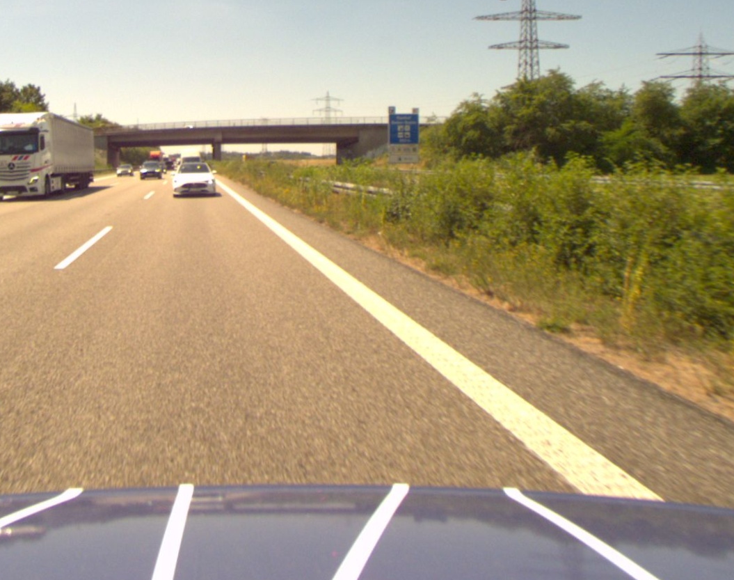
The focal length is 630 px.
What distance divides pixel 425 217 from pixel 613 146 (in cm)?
7687

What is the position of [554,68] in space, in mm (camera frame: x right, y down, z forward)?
(21578, -27089, 82558)

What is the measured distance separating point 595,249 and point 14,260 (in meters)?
8.45

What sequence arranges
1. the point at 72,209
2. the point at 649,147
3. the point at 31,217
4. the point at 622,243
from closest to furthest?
1. the point at 622,243
2. the point at 31,217
3. the point at 72,209
4. the point at 649,147

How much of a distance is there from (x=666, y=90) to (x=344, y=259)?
8652 cm

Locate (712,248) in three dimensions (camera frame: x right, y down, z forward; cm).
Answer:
(272, -42, 633)

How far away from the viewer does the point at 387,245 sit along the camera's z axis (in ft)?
38.1

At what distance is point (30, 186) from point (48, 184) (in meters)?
1.18

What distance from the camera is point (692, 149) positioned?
90467 millimetres

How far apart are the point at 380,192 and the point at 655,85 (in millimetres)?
80140

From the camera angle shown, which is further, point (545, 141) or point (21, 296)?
point (545, 141)

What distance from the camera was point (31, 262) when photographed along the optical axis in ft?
31.7

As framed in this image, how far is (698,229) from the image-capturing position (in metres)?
6.51

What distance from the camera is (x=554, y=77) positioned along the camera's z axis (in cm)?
8285

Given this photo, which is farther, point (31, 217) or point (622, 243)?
point (31, 217)

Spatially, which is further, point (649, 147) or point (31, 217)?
point (649, 147)

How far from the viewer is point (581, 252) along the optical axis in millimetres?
7818

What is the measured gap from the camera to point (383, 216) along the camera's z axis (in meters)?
13.7

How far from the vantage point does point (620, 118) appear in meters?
87.7

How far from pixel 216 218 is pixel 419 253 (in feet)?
24.5

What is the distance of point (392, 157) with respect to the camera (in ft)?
256

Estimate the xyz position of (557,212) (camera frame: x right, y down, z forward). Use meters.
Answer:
(2.05, -0.95, 8.17)

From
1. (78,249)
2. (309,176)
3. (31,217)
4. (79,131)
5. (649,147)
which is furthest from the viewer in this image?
(649,147)
